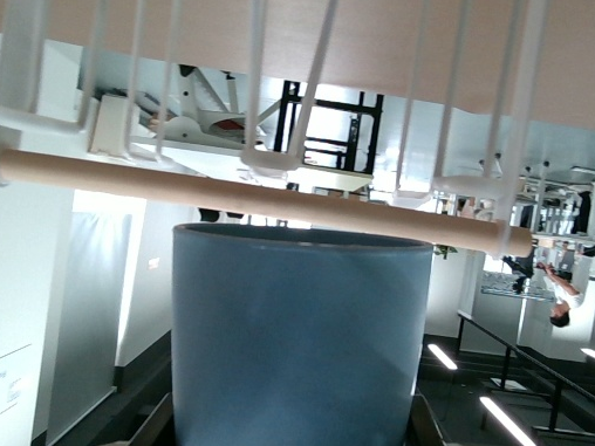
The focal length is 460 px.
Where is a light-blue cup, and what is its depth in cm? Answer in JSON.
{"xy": [299, 327], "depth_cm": 11.0}
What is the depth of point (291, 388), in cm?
11.2
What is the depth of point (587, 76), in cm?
42.9
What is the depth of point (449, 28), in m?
0.368
